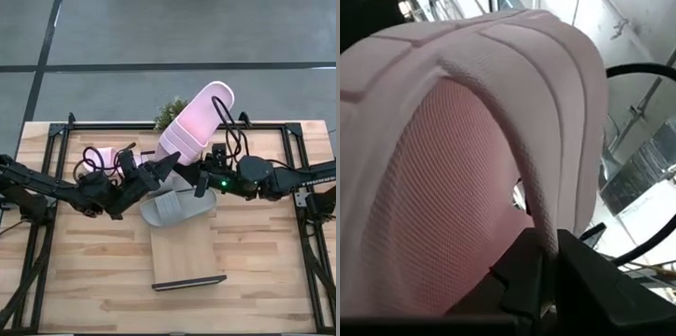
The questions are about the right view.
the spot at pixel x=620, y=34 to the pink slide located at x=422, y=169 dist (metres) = 3.53
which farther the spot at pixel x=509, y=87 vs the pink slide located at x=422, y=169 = pink slide located at x=422, y=169
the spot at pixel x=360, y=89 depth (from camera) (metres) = 0.08
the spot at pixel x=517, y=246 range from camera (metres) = 0.09
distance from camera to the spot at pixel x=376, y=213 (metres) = 0.11
